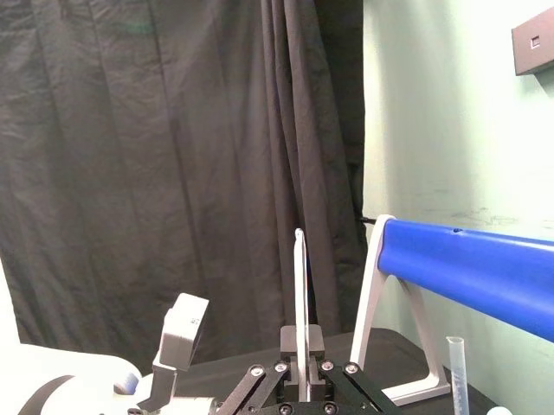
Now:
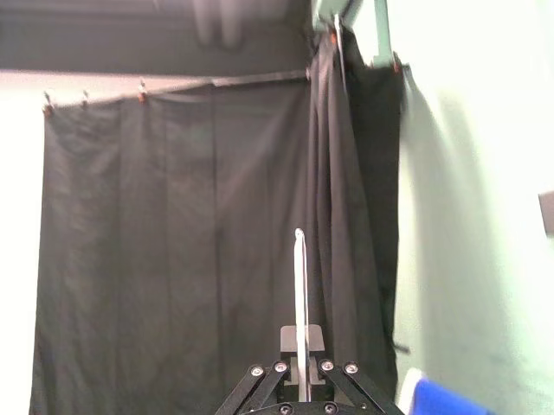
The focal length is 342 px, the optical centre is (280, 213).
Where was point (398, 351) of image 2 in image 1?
[367, 223]
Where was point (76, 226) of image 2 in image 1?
[10, 133]
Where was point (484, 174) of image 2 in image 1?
[454, 21]
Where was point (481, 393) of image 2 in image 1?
hidden
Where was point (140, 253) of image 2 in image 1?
[92, 156]
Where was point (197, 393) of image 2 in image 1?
[179, 285]
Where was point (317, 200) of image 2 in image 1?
[275, 73]
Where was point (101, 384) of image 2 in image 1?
[81, 289]
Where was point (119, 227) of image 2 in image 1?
[62, 130]
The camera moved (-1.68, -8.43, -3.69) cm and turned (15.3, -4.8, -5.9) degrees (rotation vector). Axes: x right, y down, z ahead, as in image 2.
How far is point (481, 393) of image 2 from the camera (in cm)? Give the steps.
In image 1: hidden, so can't triangulate
Depth: about 87.9 cm
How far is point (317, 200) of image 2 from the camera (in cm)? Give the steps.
In image 1: (275, 73)
Lens distortion: small
Without the rotation = (275, 73) rotated by (-15.3, 4.8, 5.9) degrees = (312, 172)
Parallax in y = 172 - 200 = -28 px
Pixels from centre = 172 - 213 = -41 px
Depth = (focal length * move down - pixels from centre * move ahead) / parallax = (342 * (-8.43) - (-41) * (-3.69)) / (-28) = (-2883.06 - 151.29) / (-28) = -3034.35 / (-28) = 108.4 cm
